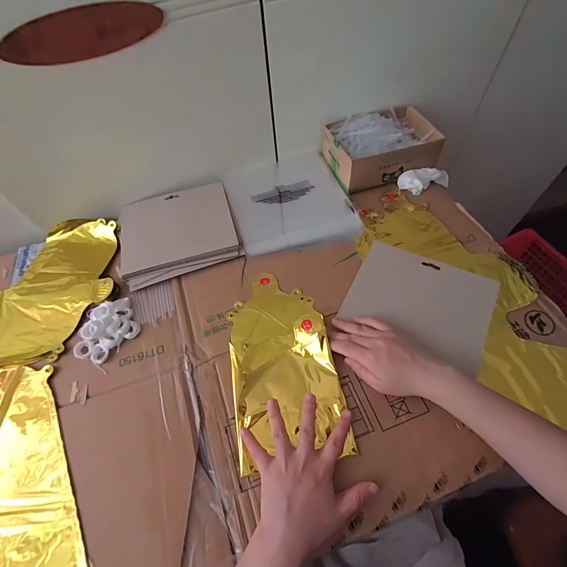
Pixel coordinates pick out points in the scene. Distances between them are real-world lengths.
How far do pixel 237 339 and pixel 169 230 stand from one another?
251 millimetres

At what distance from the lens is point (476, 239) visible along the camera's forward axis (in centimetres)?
52.2

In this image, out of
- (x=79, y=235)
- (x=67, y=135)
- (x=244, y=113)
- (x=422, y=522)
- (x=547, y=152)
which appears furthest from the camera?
(x=547, y=152)

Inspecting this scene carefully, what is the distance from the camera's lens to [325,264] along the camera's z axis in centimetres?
51.9

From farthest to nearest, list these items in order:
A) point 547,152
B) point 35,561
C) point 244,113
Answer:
point 547,152, point 244,113, point 35,561

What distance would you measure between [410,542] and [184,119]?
80.5 cm

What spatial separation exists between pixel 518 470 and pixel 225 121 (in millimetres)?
728

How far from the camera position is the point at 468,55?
2.099ft

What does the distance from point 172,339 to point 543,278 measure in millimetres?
971

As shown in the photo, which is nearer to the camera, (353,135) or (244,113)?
(353,135)

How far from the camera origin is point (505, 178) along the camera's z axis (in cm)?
118.8

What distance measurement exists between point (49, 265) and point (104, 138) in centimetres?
24.6

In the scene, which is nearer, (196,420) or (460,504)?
(196,420)

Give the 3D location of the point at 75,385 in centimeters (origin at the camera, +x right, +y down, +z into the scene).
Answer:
(-28.7, 14.1, 43.5)

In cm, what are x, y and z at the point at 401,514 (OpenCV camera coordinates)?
(13.0, 25.3, 34.6)

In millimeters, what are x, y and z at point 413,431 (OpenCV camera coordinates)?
(157, 178, 381)

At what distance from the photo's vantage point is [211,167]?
68.4 centimetres

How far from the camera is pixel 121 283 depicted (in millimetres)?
521

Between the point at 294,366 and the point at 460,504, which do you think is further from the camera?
the point at 460,504

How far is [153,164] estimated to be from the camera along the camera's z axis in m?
0.632

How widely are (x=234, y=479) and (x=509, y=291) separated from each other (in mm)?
462

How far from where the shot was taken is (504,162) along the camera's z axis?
3.815 ft

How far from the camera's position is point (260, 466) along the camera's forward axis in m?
0.363
